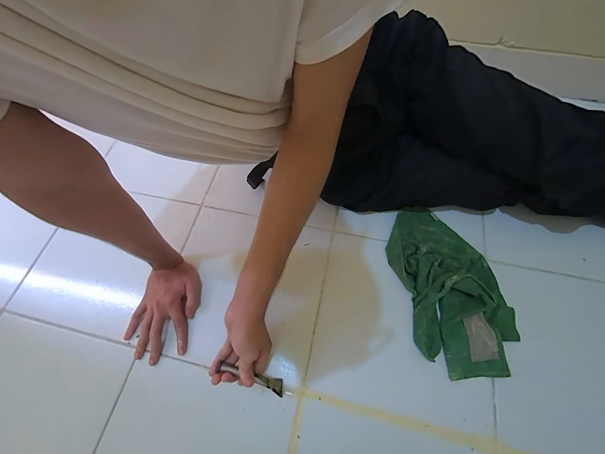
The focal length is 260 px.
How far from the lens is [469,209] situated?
1.665ft

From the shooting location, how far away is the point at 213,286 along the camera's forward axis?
503mm

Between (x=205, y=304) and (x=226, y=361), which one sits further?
(x=205, y=304)

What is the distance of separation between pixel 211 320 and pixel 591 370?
74.4cm

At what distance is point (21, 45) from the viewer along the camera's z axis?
5.42 inches

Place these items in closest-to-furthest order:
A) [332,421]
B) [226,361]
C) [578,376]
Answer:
1. [226,361]
2. [578,376]
3. [332,421]

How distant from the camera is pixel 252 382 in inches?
15.33

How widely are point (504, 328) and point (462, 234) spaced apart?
17.8 centimetres

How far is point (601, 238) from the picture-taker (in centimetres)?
49.0

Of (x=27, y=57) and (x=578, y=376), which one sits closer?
(x=27, y=57)

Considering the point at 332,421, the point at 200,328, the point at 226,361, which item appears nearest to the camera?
the point at 226,361

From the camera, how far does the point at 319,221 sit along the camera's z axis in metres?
0.54

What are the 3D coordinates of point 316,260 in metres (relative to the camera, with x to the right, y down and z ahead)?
(0.028, 0.066, 0.510)

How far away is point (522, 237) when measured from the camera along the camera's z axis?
51.0 cm

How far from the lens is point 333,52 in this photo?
0.22 meters

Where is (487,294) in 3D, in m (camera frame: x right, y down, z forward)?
(0.303, 0.110, 0.420)

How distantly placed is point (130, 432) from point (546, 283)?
0.87 meters

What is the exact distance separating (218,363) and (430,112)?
0.51 metres

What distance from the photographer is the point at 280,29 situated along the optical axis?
0.20 m

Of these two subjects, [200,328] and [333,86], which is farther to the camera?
[200,328]

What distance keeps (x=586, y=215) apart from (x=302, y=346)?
1.792 ft

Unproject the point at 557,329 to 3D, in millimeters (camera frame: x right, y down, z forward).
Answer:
(546, 221, 551)

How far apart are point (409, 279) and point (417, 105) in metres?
0.30
